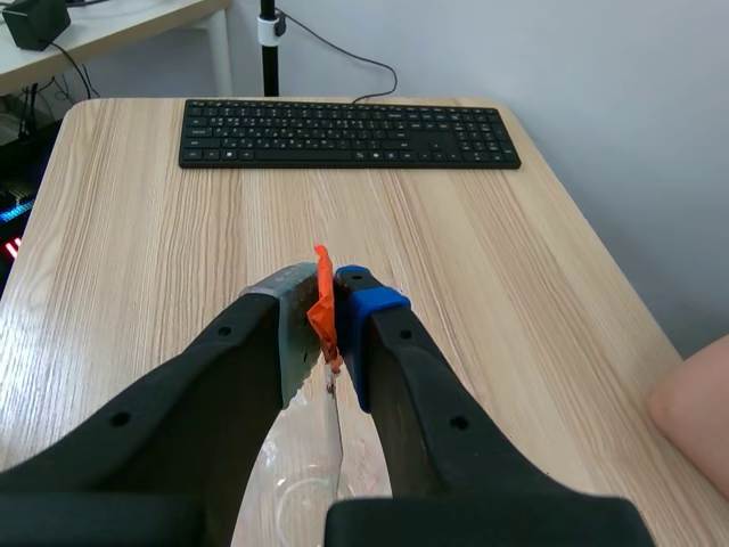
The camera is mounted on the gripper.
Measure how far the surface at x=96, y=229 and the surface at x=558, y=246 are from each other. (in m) 0.481 m
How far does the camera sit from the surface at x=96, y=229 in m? 0.429 m
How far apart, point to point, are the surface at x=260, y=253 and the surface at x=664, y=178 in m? 0.557 m
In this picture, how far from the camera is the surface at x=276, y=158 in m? 0.511 m
